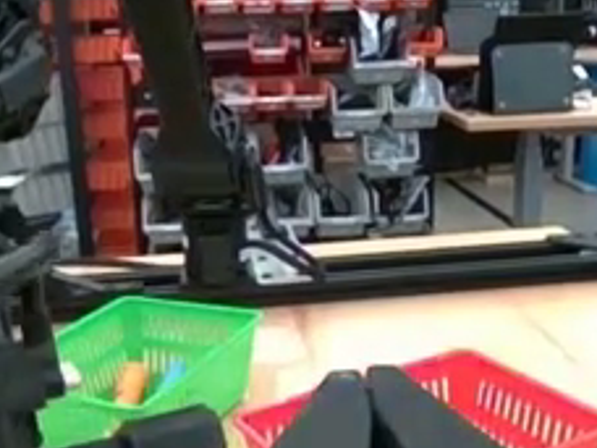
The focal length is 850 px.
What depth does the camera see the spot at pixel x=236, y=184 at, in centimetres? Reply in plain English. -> The distance between the lens and the spot at pixel x=236, y=184 is 70 centimetres.
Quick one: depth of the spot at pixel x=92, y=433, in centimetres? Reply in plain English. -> Along the camera's viewing axis, the spot at pixel x=92, y=433 is 45 centimetres out.
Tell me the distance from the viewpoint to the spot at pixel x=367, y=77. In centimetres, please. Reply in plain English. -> The distance between the lens and the spot at pixel x=367, y=77 is 213 centimetres.
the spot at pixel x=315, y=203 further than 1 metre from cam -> yes
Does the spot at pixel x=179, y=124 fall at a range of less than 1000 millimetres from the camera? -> yes
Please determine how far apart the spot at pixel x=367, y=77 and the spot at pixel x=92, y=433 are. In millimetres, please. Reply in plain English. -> The straight-line distance between the spot at pixel x=367, y=77 and the spot at pixel x=92, y=433 is 1768 millimetres.
